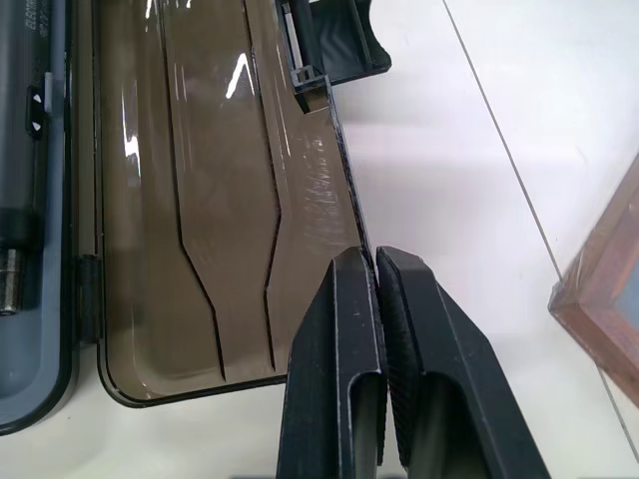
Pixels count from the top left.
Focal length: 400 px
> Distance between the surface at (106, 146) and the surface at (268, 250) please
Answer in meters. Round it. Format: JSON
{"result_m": 0.07}
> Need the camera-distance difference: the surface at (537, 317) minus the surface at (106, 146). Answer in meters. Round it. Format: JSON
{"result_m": 0.05}
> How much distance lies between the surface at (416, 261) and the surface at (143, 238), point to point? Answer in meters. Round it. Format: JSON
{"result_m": 0.10}
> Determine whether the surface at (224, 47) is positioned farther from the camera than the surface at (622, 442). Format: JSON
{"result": false}
